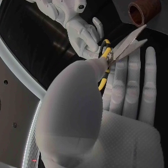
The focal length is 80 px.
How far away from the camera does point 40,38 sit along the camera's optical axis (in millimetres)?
983

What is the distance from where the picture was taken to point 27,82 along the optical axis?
48.23 inches

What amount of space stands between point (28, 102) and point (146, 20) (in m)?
1.584

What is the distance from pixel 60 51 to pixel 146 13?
3.767 feet

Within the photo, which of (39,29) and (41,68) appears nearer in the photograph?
(39,29)

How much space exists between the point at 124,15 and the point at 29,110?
1594 mm

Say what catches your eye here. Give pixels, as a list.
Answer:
- blades (127, 45)

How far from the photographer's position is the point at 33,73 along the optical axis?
4.389ft

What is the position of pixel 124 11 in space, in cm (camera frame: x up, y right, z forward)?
(41.2, 27.8, 39.5)

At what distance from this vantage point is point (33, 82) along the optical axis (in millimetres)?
1322

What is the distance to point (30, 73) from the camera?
1312 mm

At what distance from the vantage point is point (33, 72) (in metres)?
1.320

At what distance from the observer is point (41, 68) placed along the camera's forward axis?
1.271 m

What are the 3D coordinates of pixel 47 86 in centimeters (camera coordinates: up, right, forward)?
(-5.3, -75.6, 150.1)

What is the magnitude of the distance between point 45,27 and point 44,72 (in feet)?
2.157

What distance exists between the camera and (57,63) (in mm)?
1239
